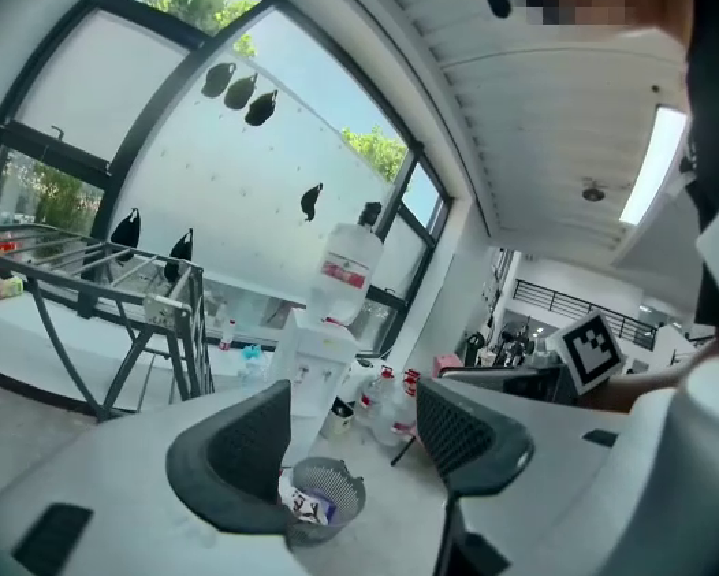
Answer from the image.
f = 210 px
Distance of the point at (297, 242) from the lens? I need it in feet. Number only.
4.4
How far off is the point at (511, 125) from whoever took this picture? I need it in feet. Number only.
4.1
Figure out whether the point at (216, 433) or the point at (414, 456) is nearer the camera.
point at (216, 433)
How much greater is the camera distance to the point at (524, 349) than to the point at (274, 293)? I need it in feet. Number only.
7.2
Depth of the point at (293, 293) from the viewer? I need it in feet. Number only.
4.7
